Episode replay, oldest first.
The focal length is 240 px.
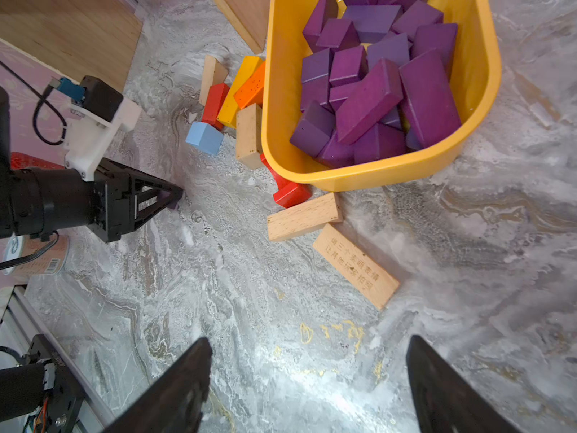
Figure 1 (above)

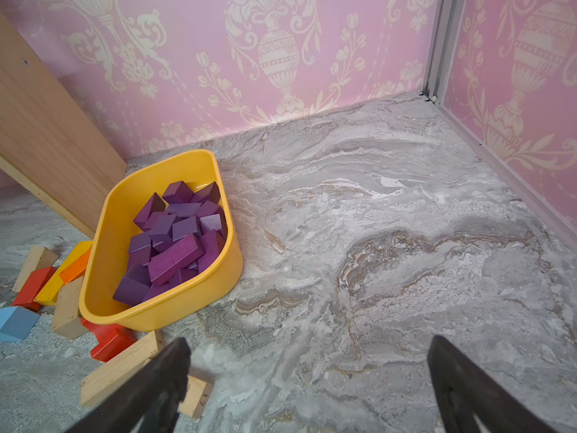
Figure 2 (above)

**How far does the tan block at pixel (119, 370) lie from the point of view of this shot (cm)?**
25.7

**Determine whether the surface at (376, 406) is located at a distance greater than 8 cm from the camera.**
Yes.

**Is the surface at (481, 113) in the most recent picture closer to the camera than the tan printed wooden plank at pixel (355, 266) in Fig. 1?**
No.

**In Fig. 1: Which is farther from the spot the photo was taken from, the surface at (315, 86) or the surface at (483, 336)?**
surface at (315, 86)

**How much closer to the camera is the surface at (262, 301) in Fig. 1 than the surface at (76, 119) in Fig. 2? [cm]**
20.1

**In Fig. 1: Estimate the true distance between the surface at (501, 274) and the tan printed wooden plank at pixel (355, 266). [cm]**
9.8

